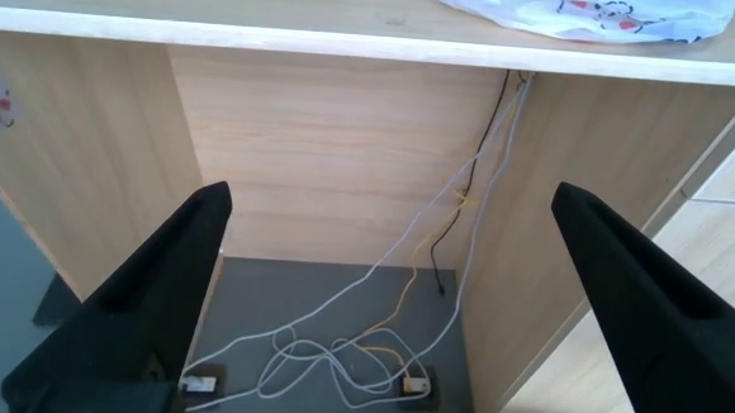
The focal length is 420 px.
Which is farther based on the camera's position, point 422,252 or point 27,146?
point 422,252

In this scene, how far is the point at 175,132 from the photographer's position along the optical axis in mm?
908

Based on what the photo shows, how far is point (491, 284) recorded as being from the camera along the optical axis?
1014 millimetres

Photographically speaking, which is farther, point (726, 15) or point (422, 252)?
point (422, 252)

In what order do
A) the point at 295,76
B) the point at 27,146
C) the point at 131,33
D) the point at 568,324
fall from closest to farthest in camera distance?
the point at 131,33, the point at 27,146, the point at 568,324, the point at 295,76

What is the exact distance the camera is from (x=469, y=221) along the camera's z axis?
1155 millimetres

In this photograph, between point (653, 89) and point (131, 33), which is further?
point (653, 89)

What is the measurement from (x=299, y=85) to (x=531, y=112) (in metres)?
0.48

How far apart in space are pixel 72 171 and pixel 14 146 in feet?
0.34

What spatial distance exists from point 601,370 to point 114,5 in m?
0.89

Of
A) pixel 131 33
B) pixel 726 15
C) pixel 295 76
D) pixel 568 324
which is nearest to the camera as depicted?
pixel 131 33

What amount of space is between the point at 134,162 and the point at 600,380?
0.95m

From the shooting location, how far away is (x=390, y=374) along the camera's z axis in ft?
3.67

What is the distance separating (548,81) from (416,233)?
57.3cm

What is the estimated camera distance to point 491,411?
98.2cm

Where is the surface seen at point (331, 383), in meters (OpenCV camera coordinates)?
(-0.092, 0.466, 1.097)

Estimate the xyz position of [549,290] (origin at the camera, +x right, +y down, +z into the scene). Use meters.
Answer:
(0.321, 0.149, 0.737)

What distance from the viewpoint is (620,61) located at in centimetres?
31.4

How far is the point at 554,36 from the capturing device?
1.061 feet

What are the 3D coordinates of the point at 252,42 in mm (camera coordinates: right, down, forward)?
(-82, -118, 305)

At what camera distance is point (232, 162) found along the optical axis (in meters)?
1.05

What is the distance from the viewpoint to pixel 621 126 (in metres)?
0.57

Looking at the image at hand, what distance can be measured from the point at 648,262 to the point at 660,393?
1.19 inches
